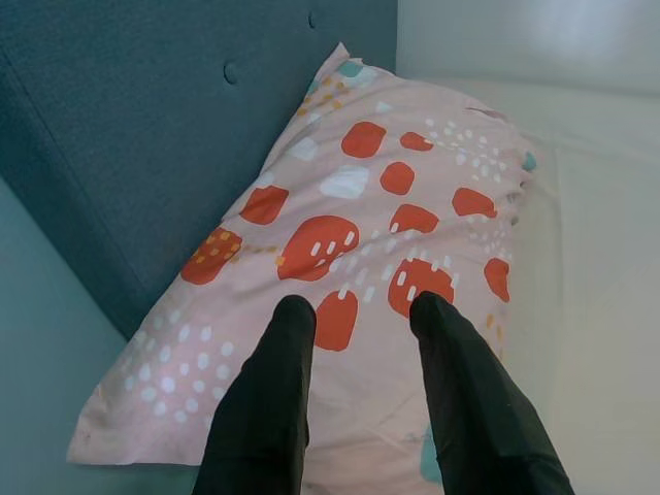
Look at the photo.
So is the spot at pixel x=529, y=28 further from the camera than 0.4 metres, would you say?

Yes

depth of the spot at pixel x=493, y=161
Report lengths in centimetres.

Its depth is about 54.7 centimetres.

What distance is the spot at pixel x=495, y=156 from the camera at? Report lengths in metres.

0.562 metres, roughly.

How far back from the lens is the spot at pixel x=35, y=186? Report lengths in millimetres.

I'd estimate 337 millimetres.

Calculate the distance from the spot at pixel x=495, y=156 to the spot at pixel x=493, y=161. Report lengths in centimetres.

They're about 2.0 centimetres apart.

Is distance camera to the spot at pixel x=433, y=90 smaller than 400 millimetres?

No

